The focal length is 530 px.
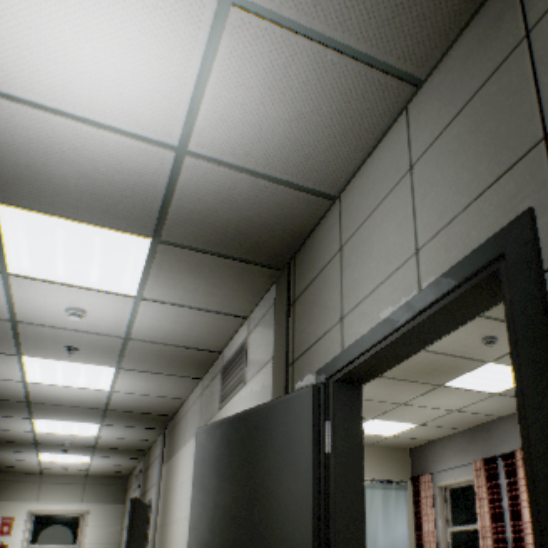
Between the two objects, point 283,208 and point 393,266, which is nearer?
point 393,266

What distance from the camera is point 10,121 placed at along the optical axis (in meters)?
3.30

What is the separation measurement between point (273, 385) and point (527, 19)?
113 inches

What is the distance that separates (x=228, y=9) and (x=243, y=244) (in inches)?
71.4

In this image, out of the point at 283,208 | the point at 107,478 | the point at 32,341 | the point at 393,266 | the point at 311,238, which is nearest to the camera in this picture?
the point at 393,266

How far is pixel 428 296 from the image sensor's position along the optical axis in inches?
90.6

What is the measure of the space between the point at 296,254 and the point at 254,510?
1956 millimetres

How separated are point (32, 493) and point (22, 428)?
5.26 meters

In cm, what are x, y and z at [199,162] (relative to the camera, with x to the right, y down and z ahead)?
(-40, -62, 346)

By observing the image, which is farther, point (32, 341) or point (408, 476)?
point (408, 476)

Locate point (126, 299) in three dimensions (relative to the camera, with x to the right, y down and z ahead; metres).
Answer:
(-1.27, 0.28, 5.08)

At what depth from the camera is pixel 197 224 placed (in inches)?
158

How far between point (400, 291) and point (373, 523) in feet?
12.5

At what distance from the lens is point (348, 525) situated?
2.74 m

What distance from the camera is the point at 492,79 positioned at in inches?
89.2

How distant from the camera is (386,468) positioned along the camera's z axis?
404 inches

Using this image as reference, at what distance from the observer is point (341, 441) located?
2.96 metres

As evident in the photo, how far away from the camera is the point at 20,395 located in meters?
7.76

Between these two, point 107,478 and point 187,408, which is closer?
point 187,408

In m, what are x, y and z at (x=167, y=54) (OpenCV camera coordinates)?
(-0.45, -0.98, 2.84)

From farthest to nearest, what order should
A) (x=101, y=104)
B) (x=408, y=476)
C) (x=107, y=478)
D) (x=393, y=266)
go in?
(x=107, y=478), (x=408, y=476), (x=101, y=104), (x=393, y=266)

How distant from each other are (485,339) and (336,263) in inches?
110

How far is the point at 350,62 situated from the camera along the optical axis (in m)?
2.76
